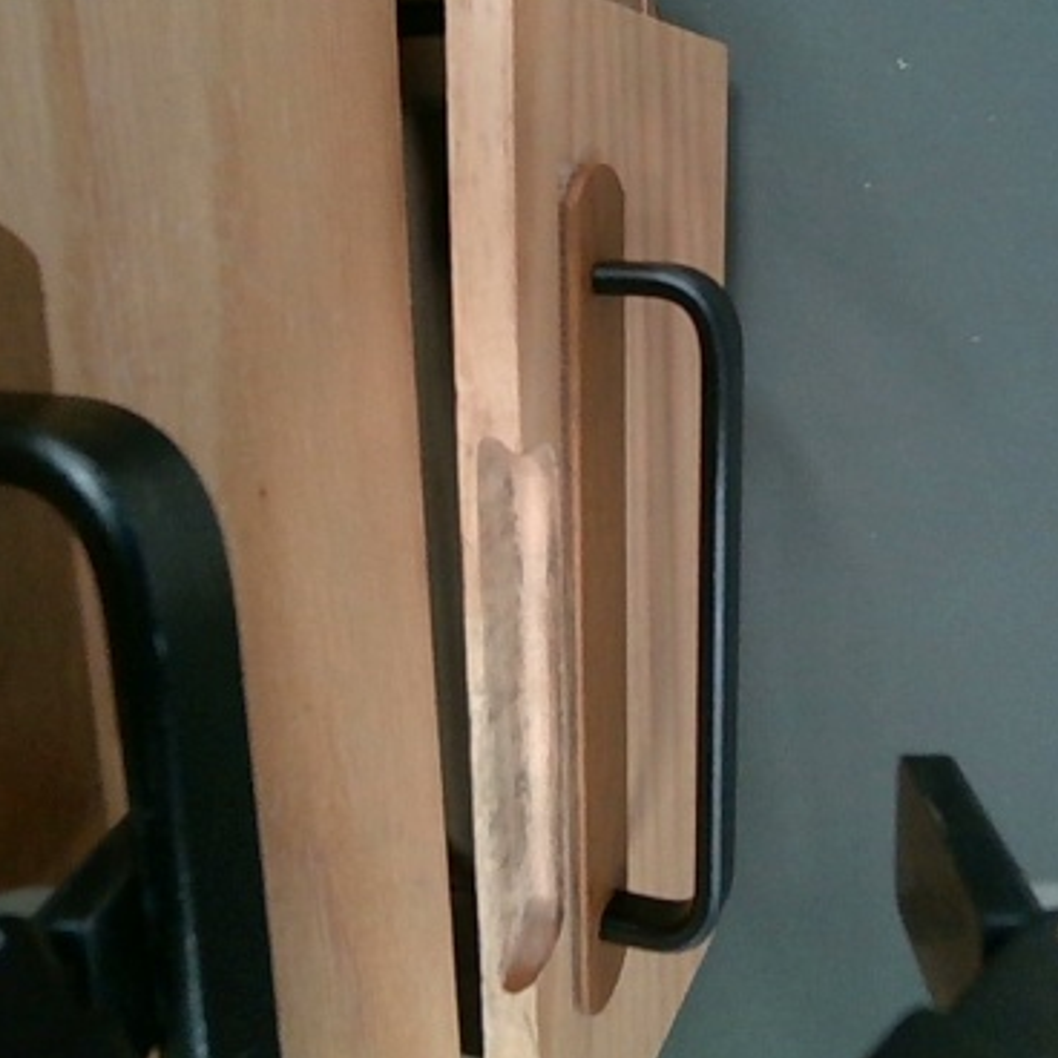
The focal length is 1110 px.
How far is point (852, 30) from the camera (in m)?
0.34
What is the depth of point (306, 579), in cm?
19.1
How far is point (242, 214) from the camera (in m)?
0.17
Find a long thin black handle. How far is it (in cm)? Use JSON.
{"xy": [119, 481], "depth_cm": 11.1}
